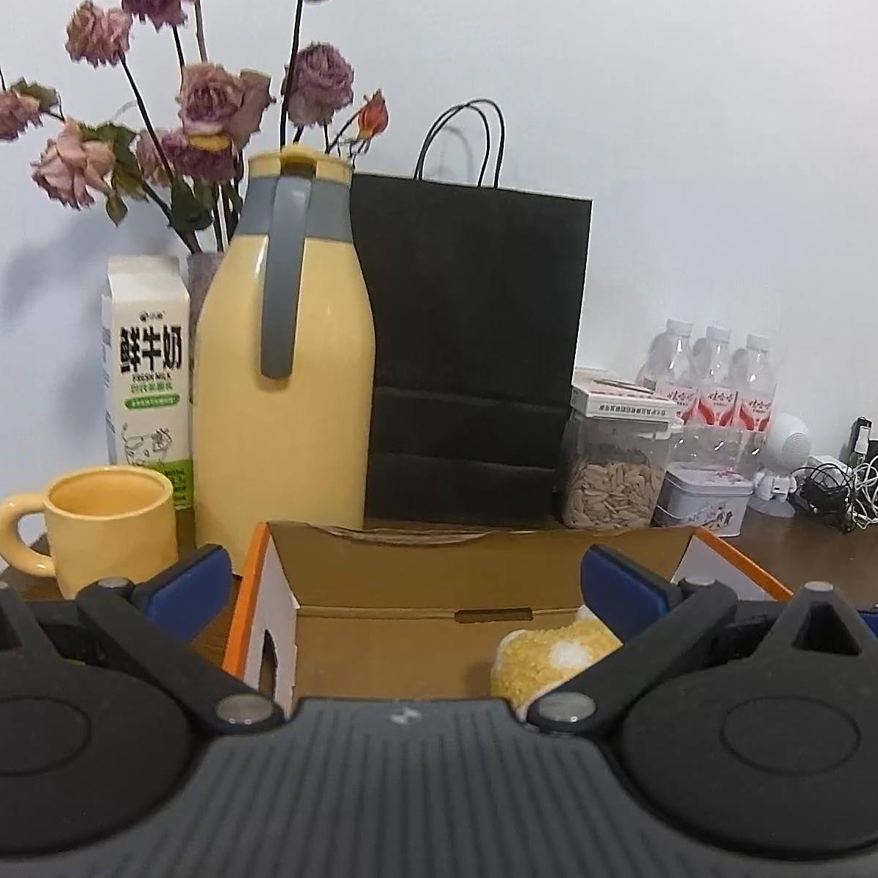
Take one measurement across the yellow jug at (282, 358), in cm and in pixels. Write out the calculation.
Physical span ≈ 13.0 cm
Endpoints: (194, 357), (373, 361)
Span in the image = √((373 − 194)² + (361 − 357)²) = 179 px
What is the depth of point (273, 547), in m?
0.327
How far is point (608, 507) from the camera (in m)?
0.523
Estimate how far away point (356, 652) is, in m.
0.318
